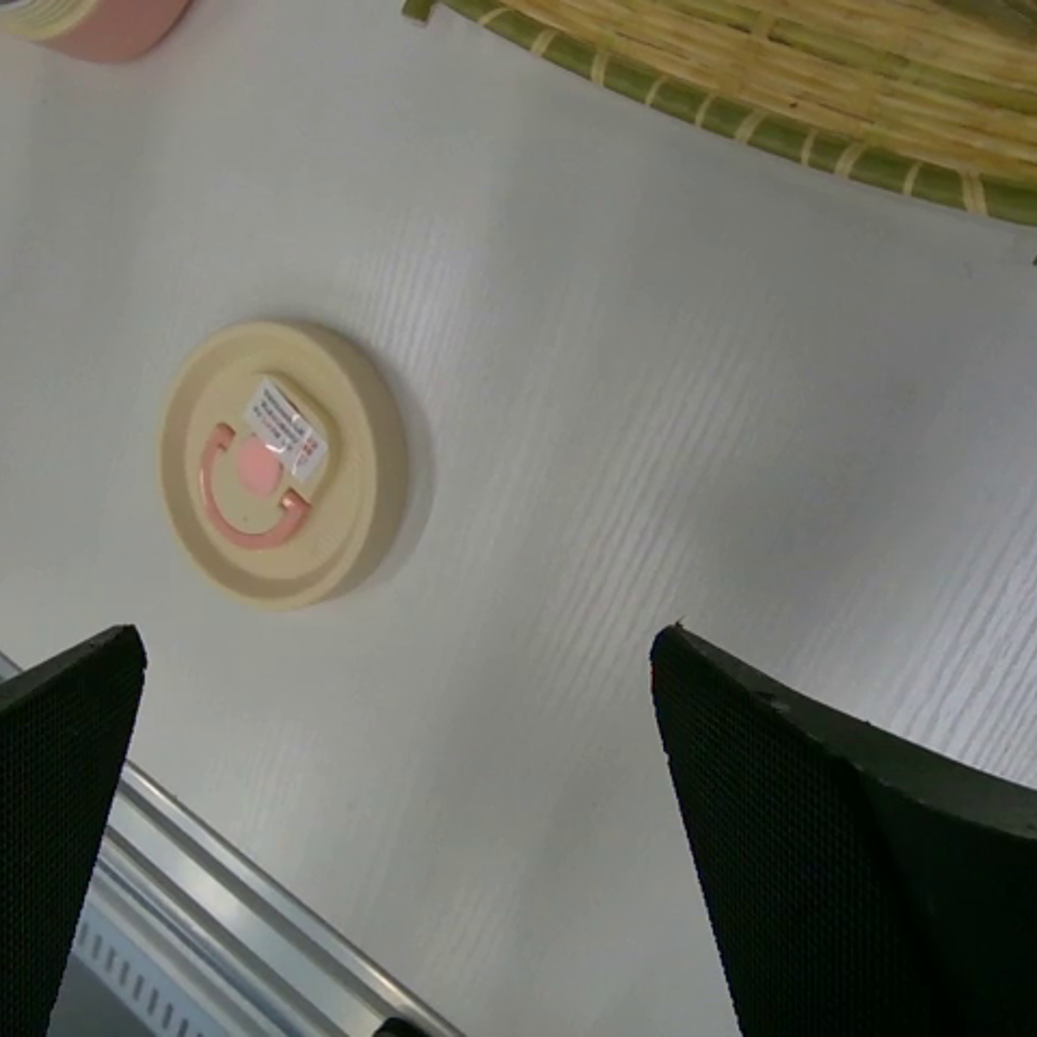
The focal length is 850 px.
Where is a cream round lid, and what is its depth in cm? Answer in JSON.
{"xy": [279, 452], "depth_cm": 32.8}
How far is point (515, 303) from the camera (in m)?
0.290
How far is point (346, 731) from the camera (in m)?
0.351
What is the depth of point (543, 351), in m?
0.287
